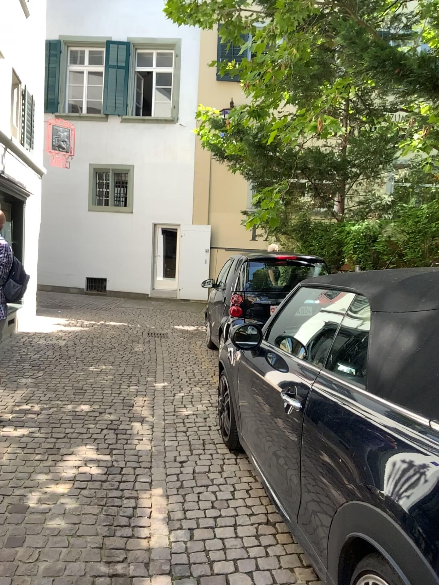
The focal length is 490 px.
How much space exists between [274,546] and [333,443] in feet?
3.52

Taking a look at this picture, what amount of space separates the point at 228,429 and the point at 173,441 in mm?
439

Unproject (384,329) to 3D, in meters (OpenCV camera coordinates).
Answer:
(0.59, 0.14, 1.74)

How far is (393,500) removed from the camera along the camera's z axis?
133cm

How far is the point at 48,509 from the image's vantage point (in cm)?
270

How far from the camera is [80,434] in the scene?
382 centimetres

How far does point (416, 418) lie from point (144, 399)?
3.66m

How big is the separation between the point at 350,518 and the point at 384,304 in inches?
29.8

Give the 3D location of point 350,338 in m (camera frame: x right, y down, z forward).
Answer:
(0.49, 0.18, 1.86)

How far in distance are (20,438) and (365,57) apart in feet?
14.0

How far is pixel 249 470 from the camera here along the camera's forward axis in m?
3.30

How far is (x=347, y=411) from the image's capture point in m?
1.67

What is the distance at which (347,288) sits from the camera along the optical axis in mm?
2064

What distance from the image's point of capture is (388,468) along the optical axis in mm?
1360

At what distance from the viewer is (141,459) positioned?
344 centimetres

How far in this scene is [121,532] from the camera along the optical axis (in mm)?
2527

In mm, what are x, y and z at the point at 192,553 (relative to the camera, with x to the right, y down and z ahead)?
(-138, 1280, 2375)
